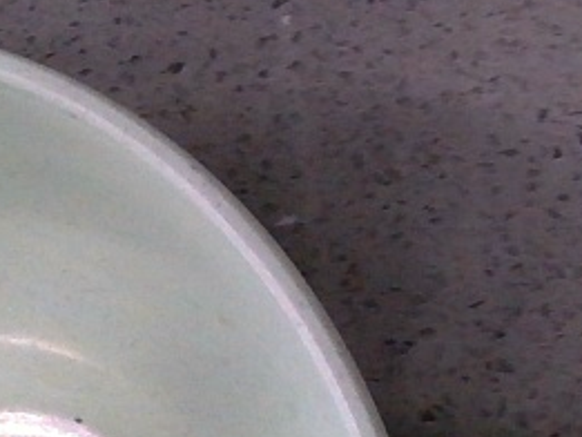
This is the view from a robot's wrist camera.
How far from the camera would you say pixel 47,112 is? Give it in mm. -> 86mm
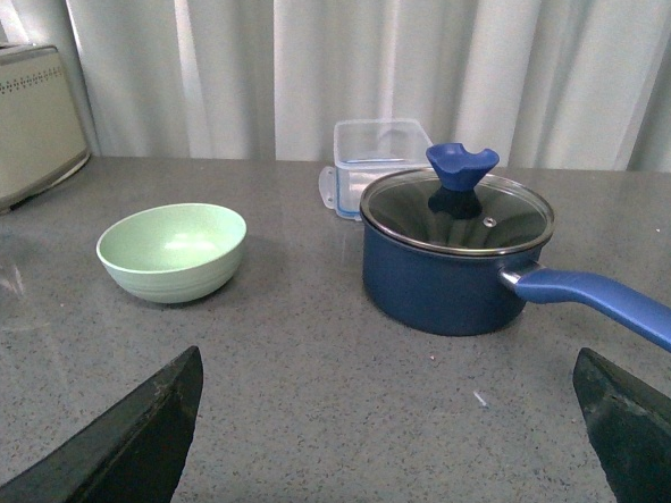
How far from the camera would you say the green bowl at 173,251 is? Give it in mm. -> 486mm
